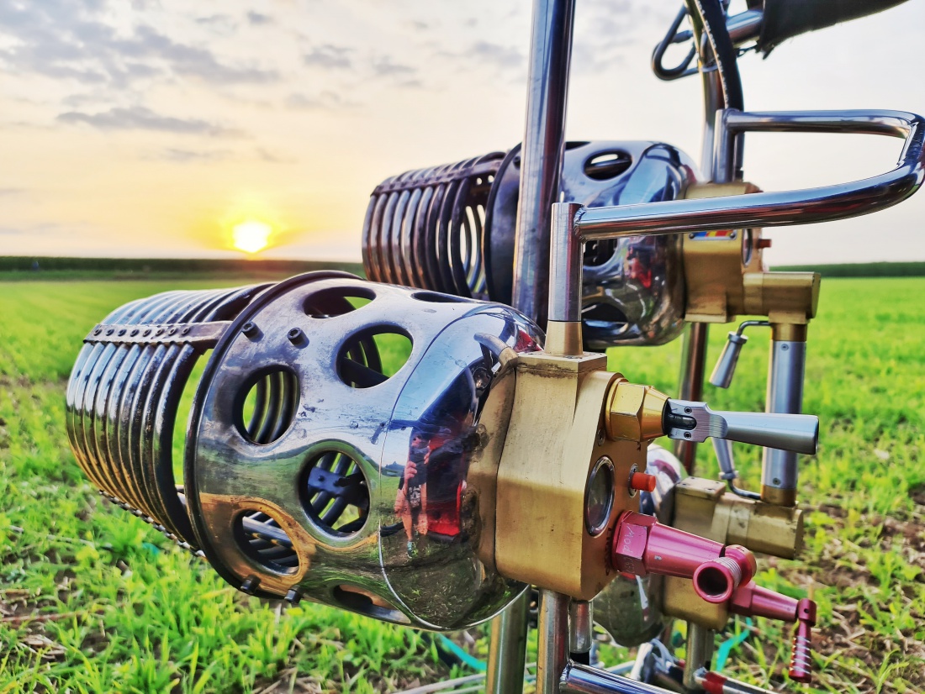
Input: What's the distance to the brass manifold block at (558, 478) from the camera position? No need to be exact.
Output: 55 cm
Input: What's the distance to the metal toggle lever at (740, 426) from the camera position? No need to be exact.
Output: 55 cm
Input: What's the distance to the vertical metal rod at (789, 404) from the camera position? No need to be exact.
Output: 89 cm
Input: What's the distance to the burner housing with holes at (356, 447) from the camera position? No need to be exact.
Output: 57 cm
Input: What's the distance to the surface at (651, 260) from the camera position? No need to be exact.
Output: 86 cm
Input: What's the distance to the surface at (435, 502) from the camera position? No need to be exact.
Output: 56 cm
